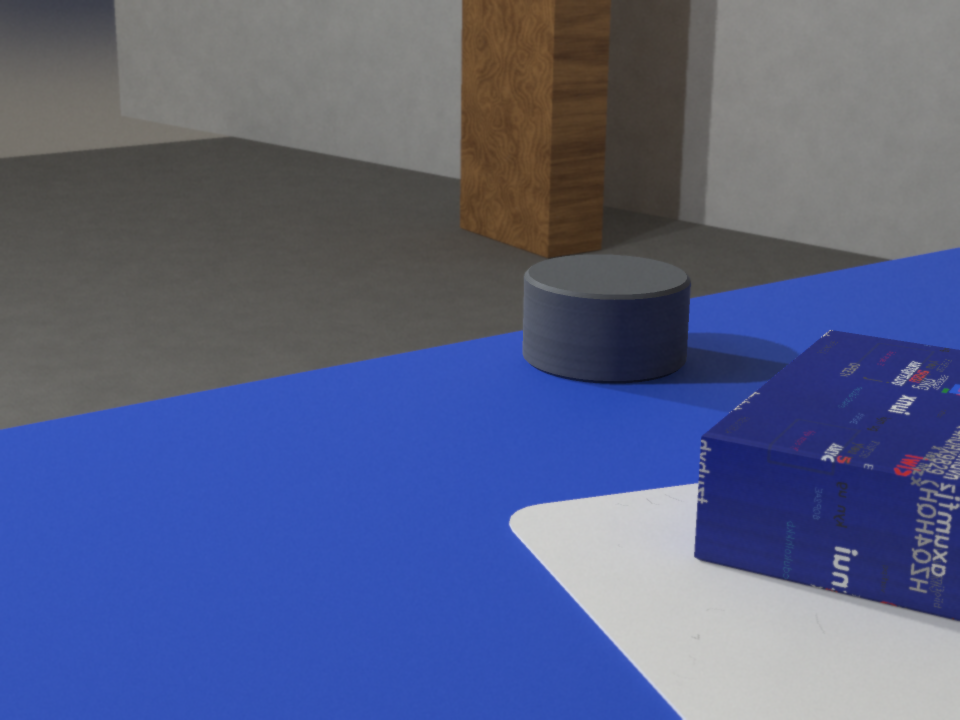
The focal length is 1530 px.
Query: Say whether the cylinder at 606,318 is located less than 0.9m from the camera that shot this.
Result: Yes
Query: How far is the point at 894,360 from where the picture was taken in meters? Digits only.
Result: 0.343
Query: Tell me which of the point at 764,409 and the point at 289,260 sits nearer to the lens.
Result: point at 764,409
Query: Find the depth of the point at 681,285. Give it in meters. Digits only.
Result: 0.415
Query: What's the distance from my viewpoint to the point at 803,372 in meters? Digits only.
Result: 0.334
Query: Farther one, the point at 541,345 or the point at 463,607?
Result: point at 541,345
